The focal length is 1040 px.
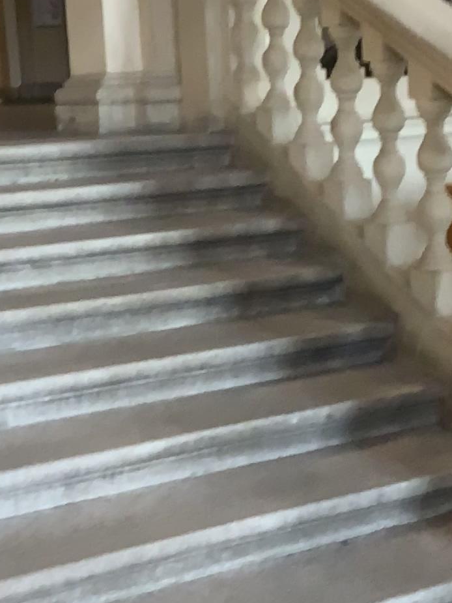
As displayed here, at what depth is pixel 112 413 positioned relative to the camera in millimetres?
3072

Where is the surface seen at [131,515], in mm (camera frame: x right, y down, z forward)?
(-245, 559, 2751)

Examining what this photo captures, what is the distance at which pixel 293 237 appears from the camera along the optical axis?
158 inches

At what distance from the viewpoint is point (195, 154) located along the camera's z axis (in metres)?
4.42

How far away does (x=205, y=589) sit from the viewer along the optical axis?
2.63 m

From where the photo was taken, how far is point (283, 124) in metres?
4.21

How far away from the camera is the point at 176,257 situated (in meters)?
3.78

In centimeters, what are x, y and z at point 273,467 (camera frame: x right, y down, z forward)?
(14, 47, 301)

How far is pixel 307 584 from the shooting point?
2.65 m

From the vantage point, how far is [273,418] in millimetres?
3177

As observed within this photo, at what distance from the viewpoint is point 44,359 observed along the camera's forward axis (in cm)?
321
